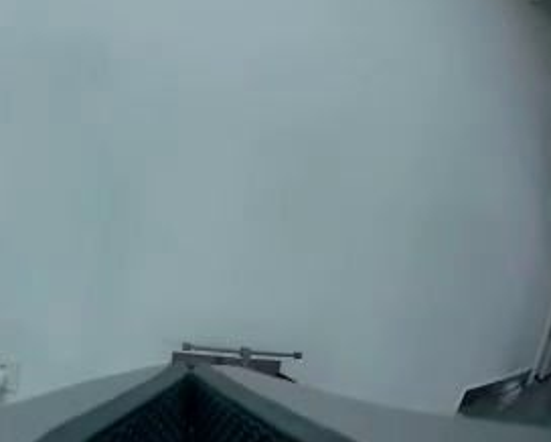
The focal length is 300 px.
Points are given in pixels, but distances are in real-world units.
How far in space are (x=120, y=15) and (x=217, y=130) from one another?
34.2 centimetres

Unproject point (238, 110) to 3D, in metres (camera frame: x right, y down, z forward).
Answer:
(-0.076, -0.248, 0.663)

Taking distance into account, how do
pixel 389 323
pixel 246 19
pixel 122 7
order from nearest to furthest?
pixel 122 7 → pixel 246 19 → pixel 389 323

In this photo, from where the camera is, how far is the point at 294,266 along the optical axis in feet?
2.456

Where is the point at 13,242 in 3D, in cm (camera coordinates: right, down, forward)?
(-50.9, 4.5, 45.6)

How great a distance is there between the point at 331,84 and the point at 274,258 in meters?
0.467

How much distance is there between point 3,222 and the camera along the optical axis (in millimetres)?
445

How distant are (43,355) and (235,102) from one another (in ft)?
2.321

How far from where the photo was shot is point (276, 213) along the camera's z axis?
718 millimetres

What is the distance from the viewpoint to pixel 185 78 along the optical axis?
0.604m

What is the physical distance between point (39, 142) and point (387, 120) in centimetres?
88.7

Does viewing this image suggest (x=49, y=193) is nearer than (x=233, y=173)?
Yes

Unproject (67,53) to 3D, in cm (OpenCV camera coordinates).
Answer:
(-40.8, -35.7, 48.4)

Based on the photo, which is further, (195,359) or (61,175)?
(195,359)

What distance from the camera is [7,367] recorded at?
0.452 m

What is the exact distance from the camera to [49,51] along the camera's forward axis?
0.465m

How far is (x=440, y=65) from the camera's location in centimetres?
100.1

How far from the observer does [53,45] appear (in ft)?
1.536

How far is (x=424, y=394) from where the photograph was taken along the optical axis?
41.29 inches

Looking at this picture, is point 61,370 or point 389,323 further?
point 389,323

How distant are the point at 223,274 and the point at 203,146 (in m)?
0.284

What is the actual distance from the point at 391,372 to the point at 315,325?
38.1 centimetres

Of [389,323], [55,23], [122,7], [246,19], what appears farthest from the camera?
[389,323]
